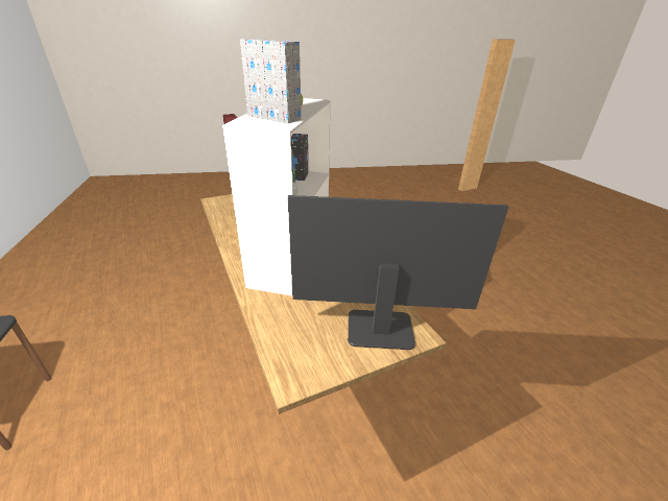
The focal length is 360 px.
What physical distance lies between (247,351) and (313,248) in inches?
53.95

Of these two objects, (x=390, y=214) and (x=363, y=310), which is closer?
(x=390, y=214)

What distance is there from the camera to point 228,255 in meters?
1.58

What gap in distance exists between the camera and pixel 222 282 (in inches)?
108.07

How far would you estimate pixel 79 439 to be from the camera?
1.71m

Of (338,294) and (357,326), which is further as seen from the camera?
(357,326)

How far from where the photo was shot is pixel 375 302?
115.6 centimetres

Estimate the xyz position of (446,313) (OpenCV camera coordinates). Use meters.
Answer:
(0.788, 0.443, 2.511)

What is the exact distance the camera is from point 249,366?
208.9cm

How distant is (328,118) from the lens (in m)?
1.47

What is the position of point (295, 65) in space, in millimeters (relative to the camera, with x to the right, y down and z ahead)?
(-112, -542, 1047)

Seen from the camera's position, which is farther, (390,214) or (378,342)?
(378,342)

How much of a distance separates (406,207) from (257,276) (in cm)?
65.3

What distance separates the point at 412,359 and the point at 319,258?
1.460ft

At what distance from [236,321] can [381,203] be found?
173.7 centimetres

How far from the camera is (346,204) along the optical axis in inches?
38.29

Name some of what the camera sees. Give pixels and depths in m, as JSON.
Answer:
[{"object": "box", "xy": [301, 156], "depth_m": 1.455}, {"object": "monitor", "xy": [390, 259], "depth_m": 1.063}]

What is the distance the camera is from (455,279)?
108.9 centimetres
